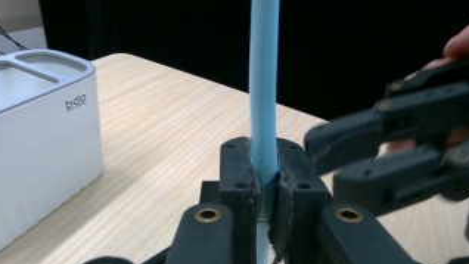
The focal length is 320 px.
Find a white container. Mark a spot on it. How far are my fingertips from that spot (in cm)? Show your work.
Where the fingertips would meet: at (260, 162), depth ≈ 11.4 cm
White container: at (12, 154), depth ≈ 21.5 cm
Ahead = object depth − fingertip depth = 21.5 − 11.4 = 10.1 cm
Right of the fingertips ≈ -15.9 cm
Down from the fingertips ≈ 0.1 cm
Distance = √(ahead² + right² + down²) = √(10.1² + (-15.9)² + 0.1²) = 18.8 cm
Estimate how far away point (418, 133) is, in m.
0.15
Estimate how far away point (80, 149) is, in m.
0.28
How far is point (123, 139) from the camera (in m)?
0.38
